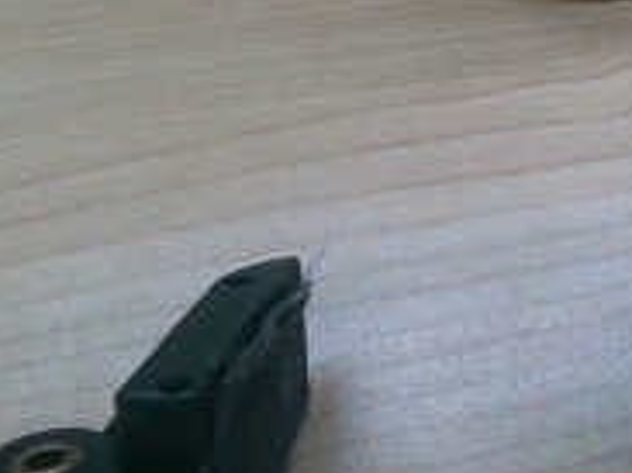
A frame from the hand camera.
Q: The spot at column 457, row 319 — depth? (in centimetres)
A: 11.2 centimetres.
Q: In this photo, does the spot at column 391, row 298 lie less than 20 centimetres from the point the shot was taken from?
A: Yes.
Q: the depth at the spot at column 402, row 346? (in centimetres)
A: 11.1 centimetres.
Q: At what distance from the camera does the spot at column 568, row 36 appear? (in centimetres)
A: 14.1 centimetres.
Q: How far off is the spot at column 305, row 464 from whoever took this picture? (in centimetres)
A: 10.3 centimetres.
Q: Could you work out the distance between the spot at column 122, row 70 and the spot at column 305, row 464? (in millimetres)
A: 84 millimetres.
